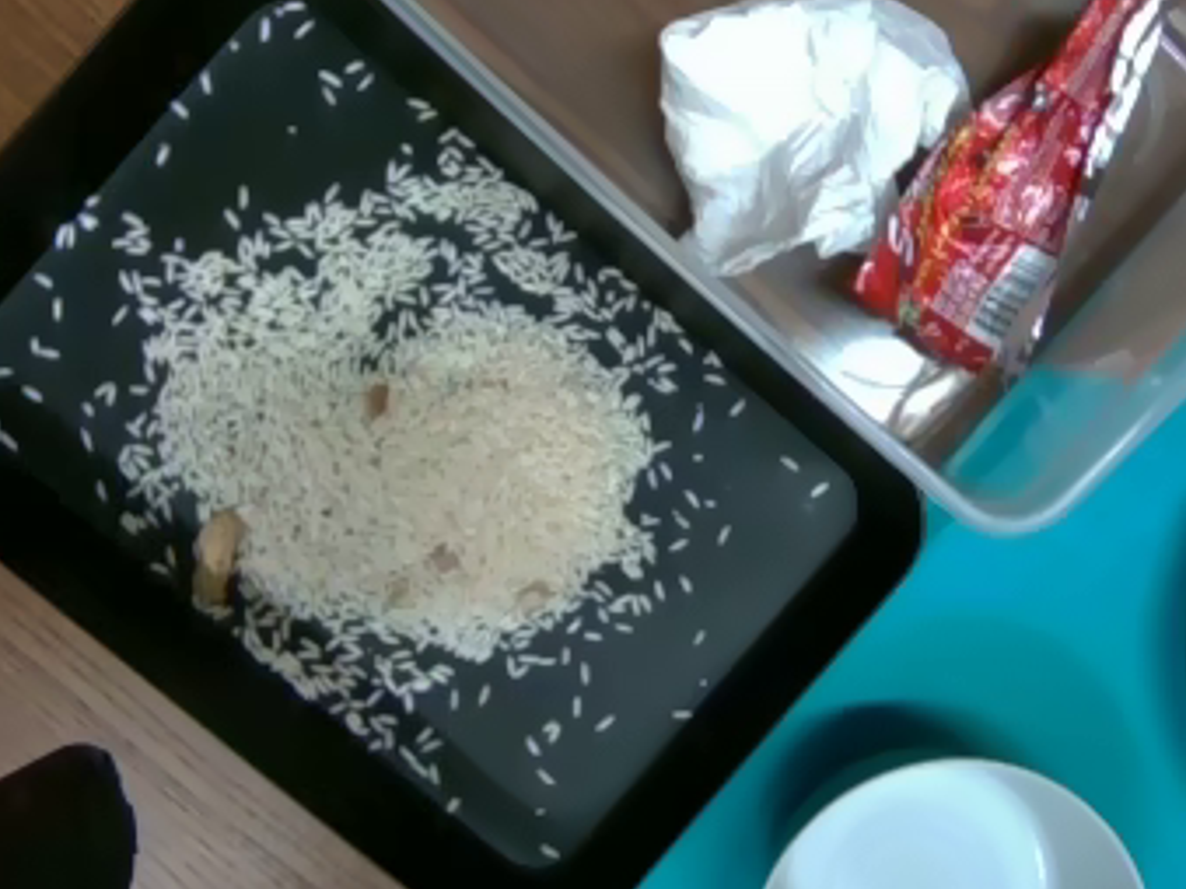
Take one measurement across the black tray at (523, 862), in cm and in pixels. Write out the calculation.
True span ≈ 27.6 cm
Opposite edges: (18, 136), (738, 759)
Span in pixels = sqrt((738 - 18)^2 + (759 - 136)^2) = 952 px
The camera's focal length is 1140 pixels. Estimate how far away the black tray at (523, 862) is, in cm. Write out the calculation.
Distance = focal length * true span / span in pixels = 1140 * 27.6 / 952 = 33.1 cm
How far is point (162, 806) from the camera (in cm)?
36.0
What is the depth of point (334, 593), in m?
0.358
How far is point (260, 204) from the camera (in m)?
0.352
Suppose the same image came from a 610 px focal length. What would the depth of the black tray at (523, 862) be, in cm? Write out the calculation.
Distance = focal length * true span / span in pixels = 610 * 27.6 / 952 = 17.7 cm
